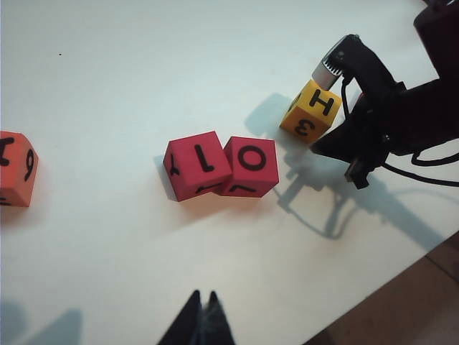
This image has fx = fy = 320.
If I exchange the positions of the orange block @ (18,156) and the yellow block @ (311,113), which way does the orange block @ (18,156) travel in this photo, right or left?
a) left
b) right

b)

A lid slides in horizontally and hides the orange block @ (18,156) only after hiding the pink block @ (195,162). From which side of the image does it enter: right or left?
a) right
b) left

a)

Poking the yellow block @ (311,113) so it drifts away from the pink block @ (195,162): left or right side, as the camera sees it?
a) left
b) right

a)

